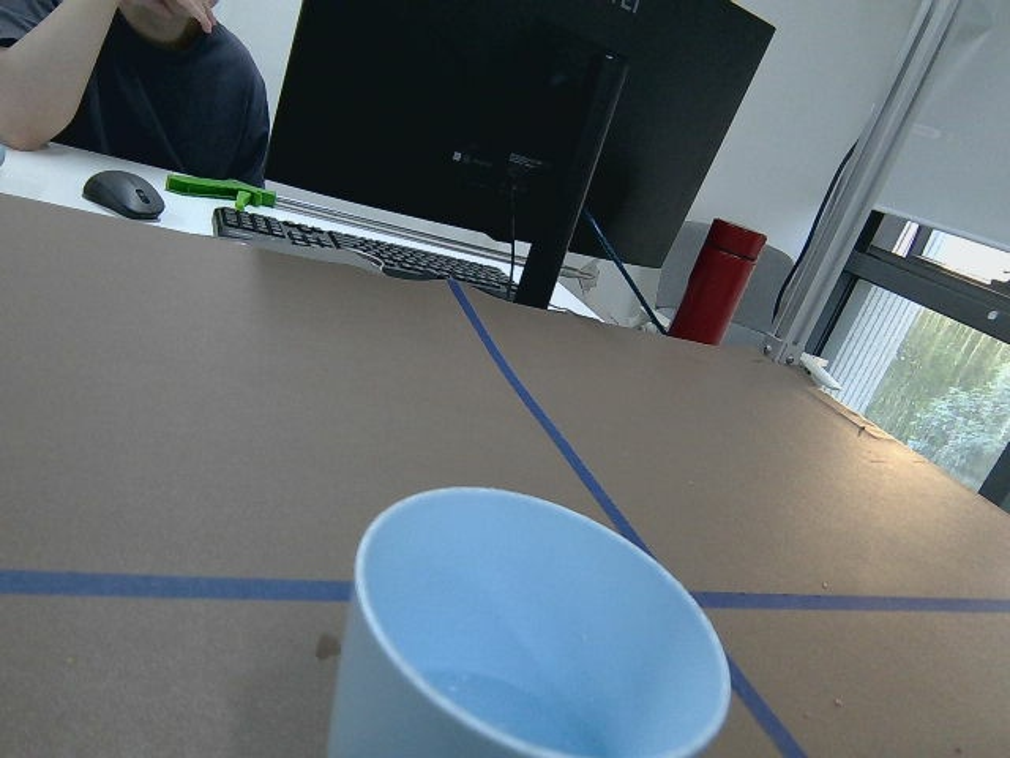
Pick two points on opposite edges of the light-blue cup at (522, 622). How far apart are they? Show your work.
True size: about 7.4 cm
Edge pixels: (347, 622), (709, 622)
Apparent size = 709 - 347 = 362 px
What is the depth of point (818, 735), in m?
0.265
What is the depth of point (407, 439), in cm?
37.0
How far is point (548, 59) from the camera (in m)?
0.728
